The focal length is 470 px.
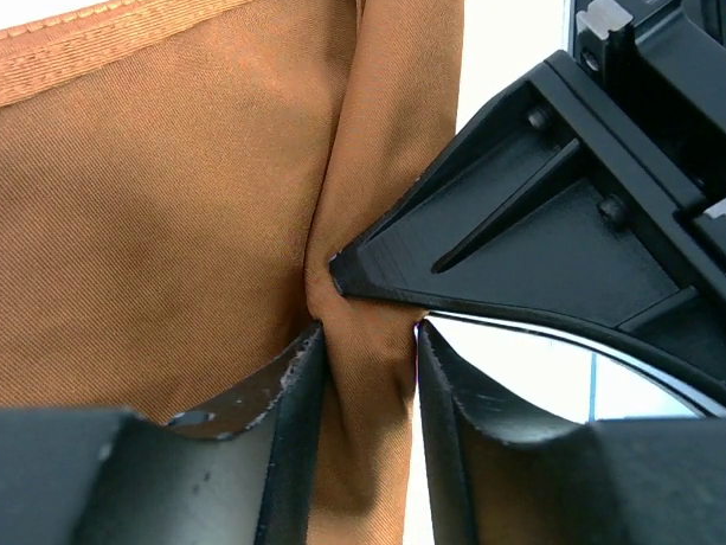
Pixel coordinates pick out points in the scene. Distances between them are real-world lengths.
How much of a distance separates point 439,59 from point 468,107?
0.072m

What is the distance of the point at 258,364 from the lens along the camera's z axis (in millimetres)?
137

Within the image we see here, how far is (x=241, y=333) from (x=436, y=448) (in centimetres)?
6.5

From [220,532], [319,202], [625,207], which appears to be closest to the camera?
[220,532]

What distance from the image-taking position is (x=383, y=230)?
135 millimetres

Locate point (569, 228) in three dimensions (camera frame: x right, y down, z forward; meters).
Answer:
(0.049, -0.011, 0.109)

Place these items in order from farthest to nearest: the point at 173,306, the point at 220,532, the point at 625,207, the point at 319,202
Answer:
1. the point at 319,202
2. the point at 173,306
3. the point at 625,207
4. the point at 220,532

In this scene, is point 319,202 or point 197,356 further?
point 319,202

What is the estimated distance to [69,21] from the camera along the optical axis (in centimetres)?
10.4

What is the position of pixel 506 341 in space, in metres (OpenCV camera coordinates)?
(0.074, 0.036, 0.238)

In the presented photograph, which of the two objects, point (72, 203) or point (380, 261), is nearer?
point (72, 203)

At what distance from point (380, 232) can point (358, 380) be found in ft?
0.150

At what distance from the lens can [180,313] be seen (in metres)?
0.121

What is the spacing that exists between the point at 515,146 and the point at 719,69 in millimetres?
44

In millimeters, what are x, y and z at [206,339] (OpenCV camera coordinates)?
(-42, 18, 126)

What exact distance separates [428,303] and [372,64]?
79 mm

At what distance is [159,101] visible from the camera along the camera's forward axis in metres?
0.118

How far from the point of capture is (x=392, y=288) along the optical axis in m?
0.129

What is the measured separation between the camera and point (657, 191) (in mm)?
92

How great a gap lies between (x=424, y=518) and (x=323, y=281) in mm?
115

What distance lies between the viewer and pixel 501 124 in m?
0.118

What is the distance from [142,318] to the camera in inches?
4.51

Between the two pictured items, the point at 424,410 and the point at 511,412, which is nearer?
the point at 511,412
